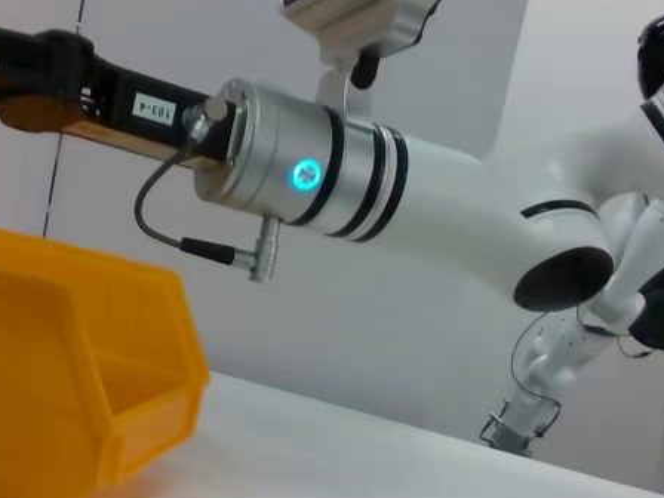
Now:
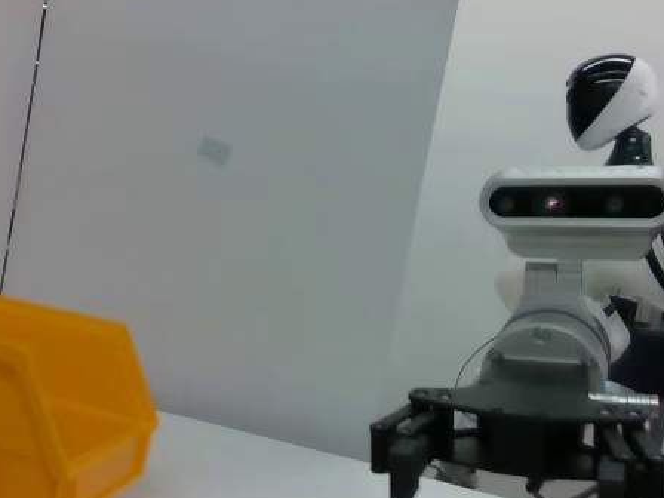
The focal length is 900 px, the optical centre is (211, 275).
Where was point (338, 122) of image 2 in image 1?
[409, 62]
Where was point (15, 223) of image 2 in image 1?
[60, 169]
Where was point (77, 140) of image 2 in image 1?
hidden
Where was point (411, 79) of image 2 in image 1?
[492, 15]
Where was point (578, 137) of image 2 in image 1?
[652, 98]
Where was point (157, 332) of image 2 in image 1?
[208, 288]
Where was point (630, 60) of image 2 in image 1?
out of view
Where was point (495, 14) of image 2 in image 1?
out of view
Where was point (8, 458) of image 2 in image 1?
[48, 411]
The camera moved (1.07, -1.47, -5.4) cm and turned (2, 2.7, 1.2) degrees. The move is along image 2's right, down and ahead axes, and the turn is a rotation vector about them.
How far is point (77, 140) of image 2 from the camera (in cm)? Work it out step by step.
Same point in image 1: hidden, so can't triangulate
Depth by eye ≈ 90.2 cm
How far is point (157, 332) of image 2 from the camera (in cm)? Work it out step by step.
Same point in image 1: (208, 288)
Lens distortion: small
Without the rotation = (208, 288) rotated by (-2, -2.7, -1.2) degrees = (166, 320)
Shift in y = 320 − 332 = -12 px
Pixels from centre = 320 − 275 = 45 px
Depth = (focal length × move down − pixels from centre × move ahead) ÷ shift = (900 × (-1.47) − 45 × (-5.4)) ÷ (-12) = (-1323 − (-243)) ÷ (-12) = -1080 ÷ (-12) = 90.0 cm
